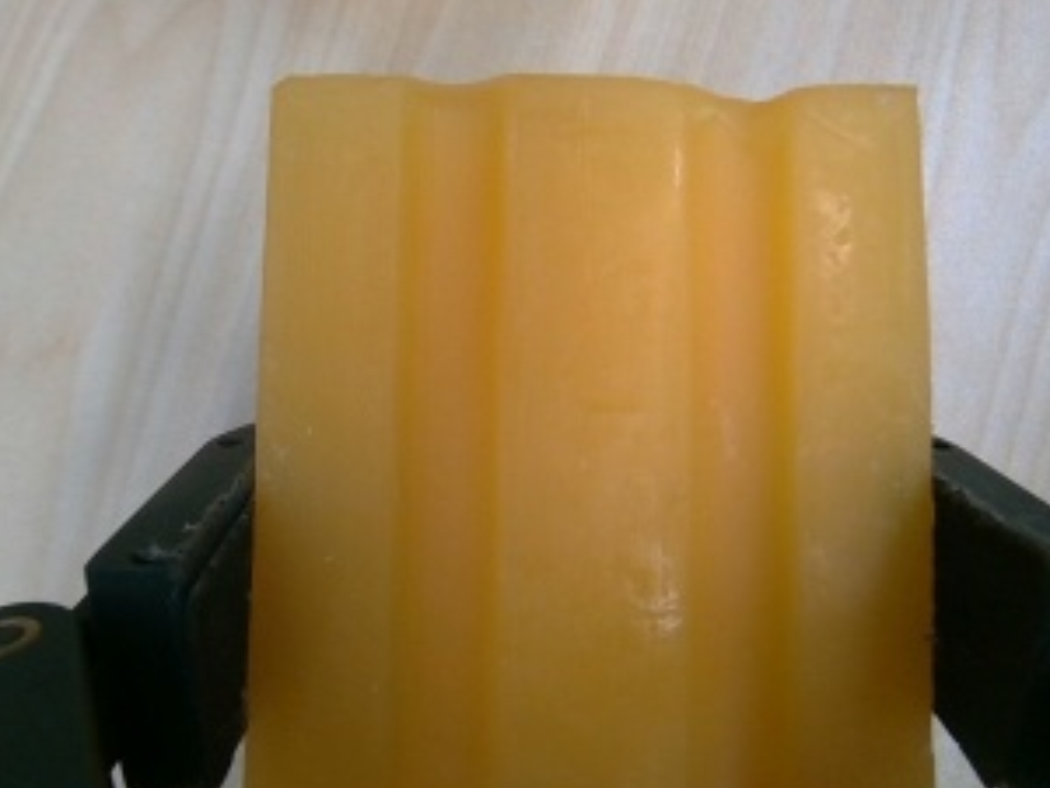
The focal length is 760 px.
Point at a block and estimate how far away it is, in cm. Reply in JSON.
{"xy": [586, 471], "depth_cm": 7.4}
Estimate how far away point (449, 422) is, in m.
0.076
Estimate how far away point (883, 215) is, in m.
0.078
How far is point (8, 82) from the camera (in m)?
0.163
